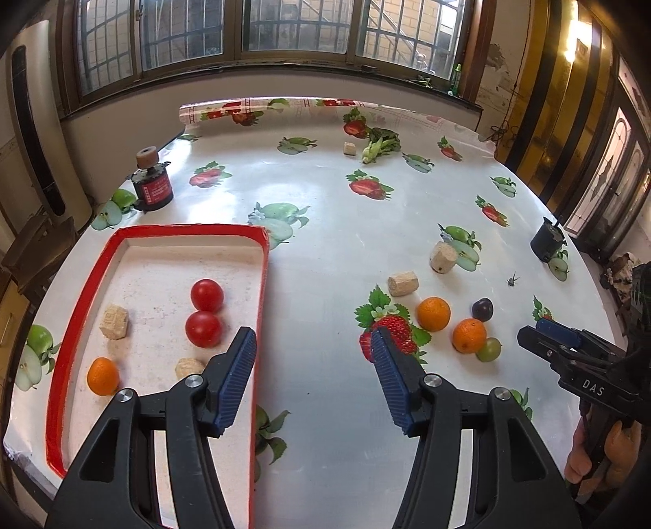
What distance separates the spot at [160, 119] from the camera? I need it in centimetres. Format: JSON
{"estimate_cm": 108.4}
Please compute the straight-line distance between the red-labelled motor near [152, 189] and the spot at [169, 347]. I need it in centimetres. Format: JSON
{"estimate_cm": 23.2}
From where this photo was taken, how far away is the spot at [153, 242]? I need it in centimetres. Format: JSON
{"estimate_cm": 26.5}
I need to know if the red-labelled motor near [152, 189] is closer than 20 centimetres to the camera. Format: JSON
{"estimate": false}
Tell me how far into the scene the spot at [133, 92] sits, measured from the camera. I need it in centimetres. Format: JSON
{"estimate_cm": 91.3}
